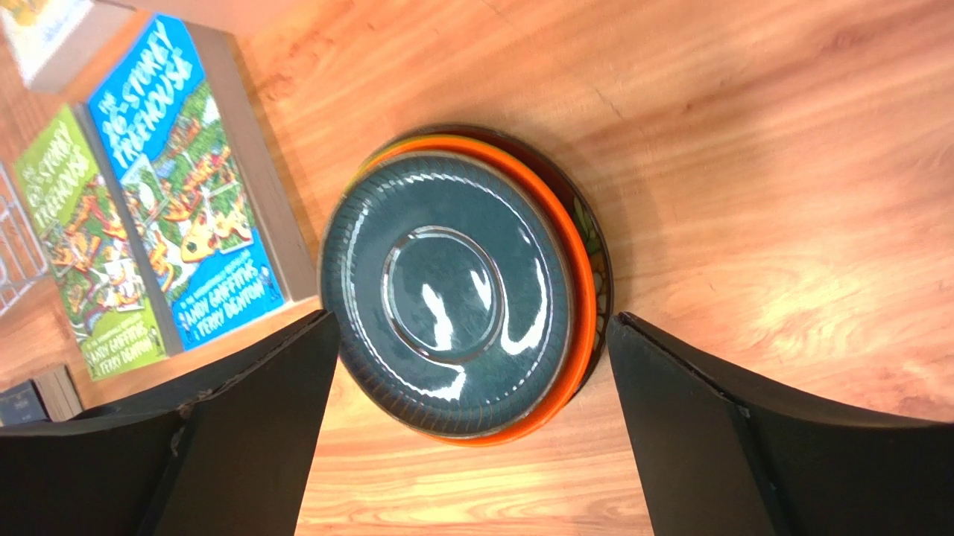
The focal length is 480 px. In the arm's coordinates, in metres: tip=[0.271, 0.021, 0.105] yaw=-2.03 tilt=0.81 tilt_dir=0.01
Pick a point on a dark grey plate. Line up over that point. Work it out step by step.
Dark grey plate: pixel (454, 296)
Going straight down, the gripper lands at: (528, 285)
Offset right in the picture: about -0.035 m
Offset up in the picture: about -0.008 m
Picture right, in the arm's axes = (cos(yaw), sin(yaw)) = (cos(-2.03), sin(-2.03)) = (-0.443, -0.896)
Picture up, in the arm's axes = (-sin(yaw), cos(yaw)) = (0.896, -0.443)
Move = offset right * picture right + offset up * picture up = -0.035 * (-0.443, -0.896) + (-0.008) * (0.896, -0.443) = (0.008, 0.035) m
Target = tip + move = (0.271, 0.021) + (0.008, 0.035) = (0.279, 0.056) m
Distance to move = sqrt(0.008^2 + 0.035^2) = 0.036 m
Lined up before the move (within 0.02 m)? 0.036 >= 0.02, so no
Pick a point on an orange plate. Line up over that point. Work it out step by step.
Orange plate: pixel (587, 306)
Going straight down, the gripper lands at: (528, 285)
Offset right in the picture: about 0.023 m
Offset up in the picture: about -0.010 m
Picture right, in the arm's axes = (cos(yaw), sin(yaw)) = (cos(-2.03), sin(-2.03)) = (-0.443, -0.896)
Picture up, in the arm's axes = (-sin(yaw), cos(yaw)) = (0.896, -0.443)
Move = offset right * picture right + offset up * picture up = 0.023 * (-0.443, -0.896) + (-0.010) * (0.896, -0.443) = (-0.019, -0.016) m
Target = tip + move = (0.271, 0.021) + (-0.019, -0.016) = (0.252, 0.005) m
Distance to move = sqrt((-0.019)^2 + (-0.016)^2) = 0.025 m
Lined up before the move (within 0.02 m)? 0.025 >= 0.02, so no
